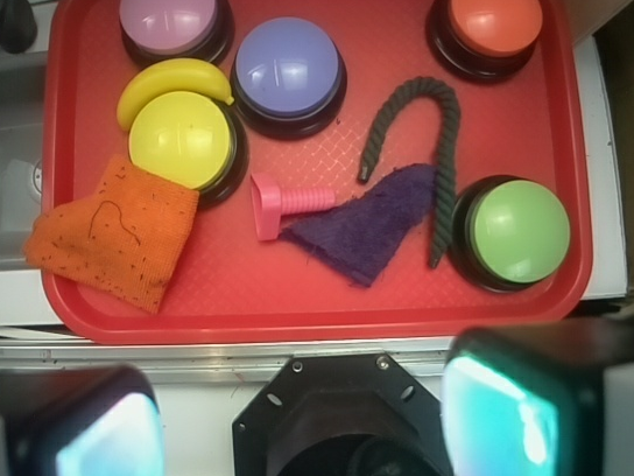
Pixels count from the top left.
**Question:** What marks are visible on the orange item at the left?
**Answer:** Small dark specks

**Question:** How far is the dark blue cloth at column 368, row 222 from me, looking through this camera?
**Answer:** 278 mm

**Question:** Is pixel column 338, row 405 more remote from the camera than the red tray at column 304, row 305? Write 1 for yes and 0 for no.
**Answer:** 0

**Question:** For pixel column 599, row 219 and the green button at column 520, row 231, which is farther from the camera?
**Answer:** pixel column 599, row 219

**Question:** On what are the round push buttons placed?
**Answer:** A red tray

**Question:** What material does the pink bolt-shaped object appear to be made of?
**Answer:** Plastic

